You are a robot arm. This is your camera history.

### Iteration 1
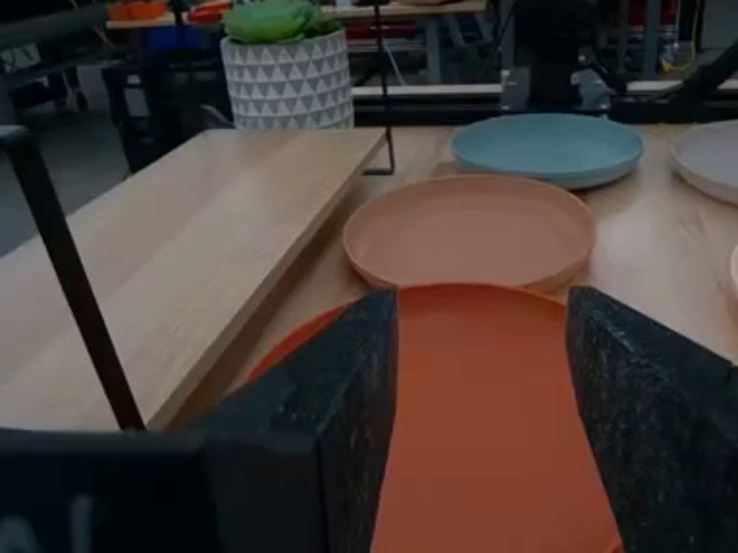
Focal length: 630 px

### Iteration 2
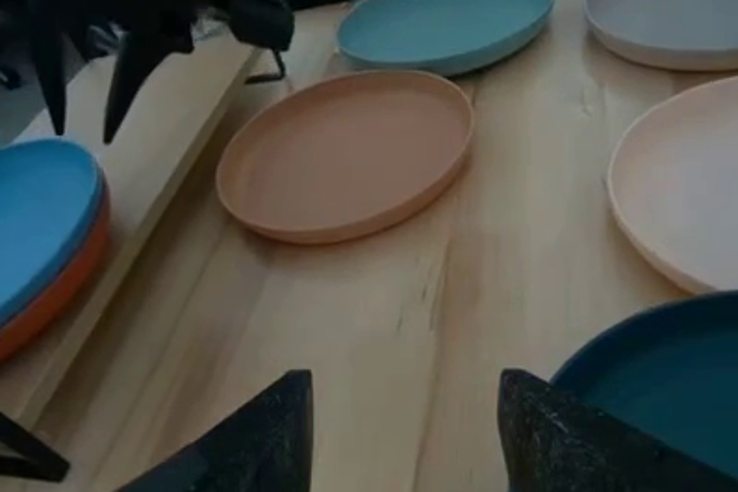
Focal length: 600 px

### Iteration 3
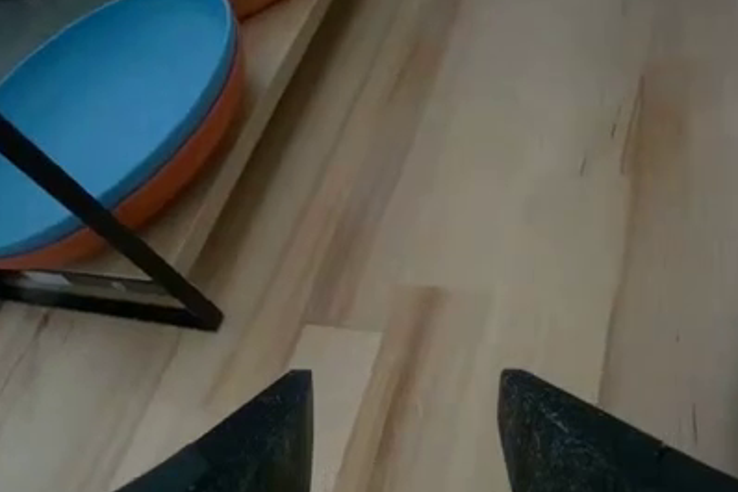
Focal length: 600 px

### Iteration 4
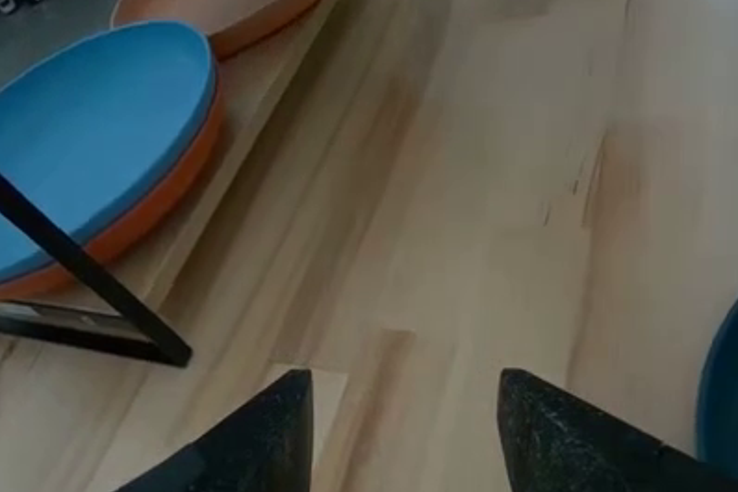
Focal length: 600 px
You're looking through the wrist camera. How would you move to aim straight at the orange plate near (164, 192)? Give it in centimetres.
Left by 10.4 cm, then up by 0.6 cm.
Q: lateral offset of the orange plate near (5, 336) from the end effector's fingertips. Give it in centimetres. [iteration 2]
Left by 18.3 cm.
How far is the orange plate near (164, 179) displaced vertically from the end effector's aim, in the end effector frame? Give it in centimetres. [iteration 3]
Up by 1.2 cm.
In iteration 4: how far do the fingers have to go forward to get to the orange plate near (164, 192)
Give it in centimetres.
Approx. 18.8 cm.
